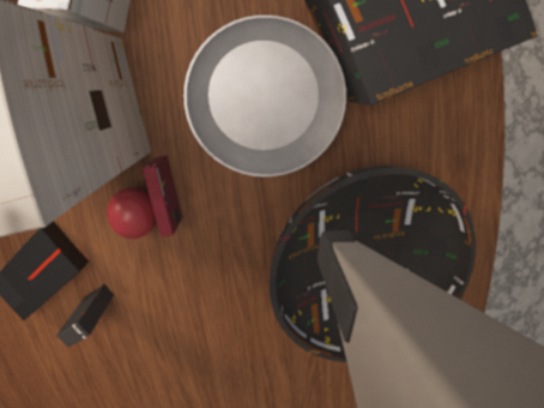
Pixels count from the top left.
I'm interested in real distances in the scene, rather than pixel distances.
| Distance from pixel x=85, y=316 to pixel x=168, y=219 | 11.1 cm |
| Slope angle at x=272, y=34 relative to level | 63° |
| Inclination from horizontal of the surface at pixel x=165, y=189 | 88° |
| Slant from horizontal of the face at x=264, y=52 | 0° |
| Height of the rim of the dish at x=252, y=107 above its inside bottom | 3.2 cm |
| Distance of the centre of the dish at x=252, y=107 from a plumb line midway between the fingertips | 6.0 cm |
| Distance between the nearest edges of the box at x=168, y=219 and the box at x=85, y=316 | 9.5 cm |
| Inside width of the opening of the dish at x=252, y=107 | 10.4 cm |
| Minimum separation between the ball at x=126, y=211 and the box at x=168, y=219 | 0.4 cm |
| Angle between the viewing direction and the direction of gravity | 18° |
